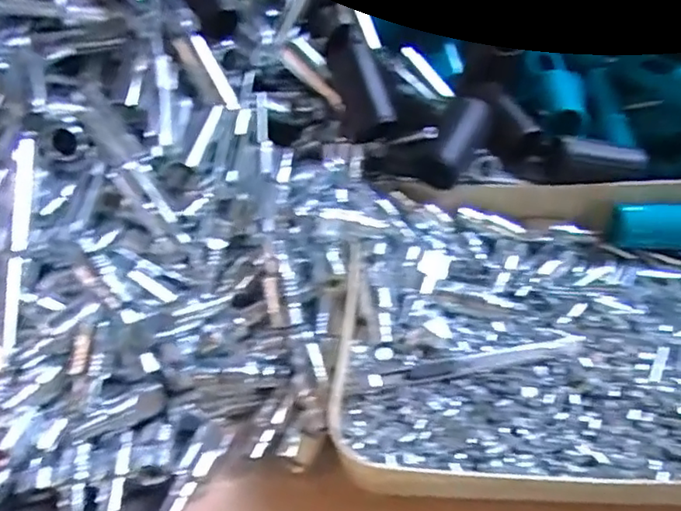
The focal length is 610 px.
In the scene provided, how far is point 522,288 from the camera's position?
412 millimetres

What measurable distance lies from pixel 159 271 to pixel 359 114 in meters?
0.174

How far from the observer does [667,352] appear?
342 mm

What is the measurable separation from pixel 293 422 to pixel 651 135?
0.363 metres

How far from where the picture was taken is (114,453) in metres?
0.350

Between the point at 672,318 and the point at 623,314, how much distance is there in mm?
30

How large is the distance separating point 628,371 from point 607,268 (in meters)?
0.110

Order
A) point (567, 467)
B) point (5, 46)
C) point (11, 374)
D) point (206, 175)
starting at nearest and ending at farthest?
1. point (567, 467)
2. point (11, 374)
3. point (206, 175)
4. point (5, 46)

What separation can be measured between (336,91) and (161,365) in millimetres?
231

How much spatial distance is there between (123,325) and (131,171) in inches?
4.14

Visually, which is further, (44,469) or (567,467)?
(44,469)

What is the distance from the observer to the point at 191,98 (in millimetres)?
468

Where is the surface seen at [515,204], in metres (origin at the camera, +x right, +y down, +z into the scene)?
(0.131, -0.038, 0.461)

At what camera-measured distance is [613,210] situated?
425 millimetres

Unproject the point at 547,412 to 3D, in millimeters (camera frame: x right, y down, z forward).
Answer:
(110, 83, 325)

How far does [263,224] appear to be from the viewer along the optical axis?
1.246ft

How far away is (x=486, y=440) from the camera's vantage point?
12.39 inches

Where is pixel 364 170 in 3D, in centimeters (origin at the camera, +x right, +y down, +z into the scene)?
(1.7, -6.1, 44.3)

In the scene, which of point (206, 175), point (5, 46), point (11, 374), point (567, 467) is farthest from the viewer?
point (5, 46)

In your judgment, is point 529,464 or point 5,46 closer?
point 529,464

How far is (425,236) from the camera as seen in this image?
43.5cm

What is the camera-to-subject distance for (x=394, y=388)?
0.329m
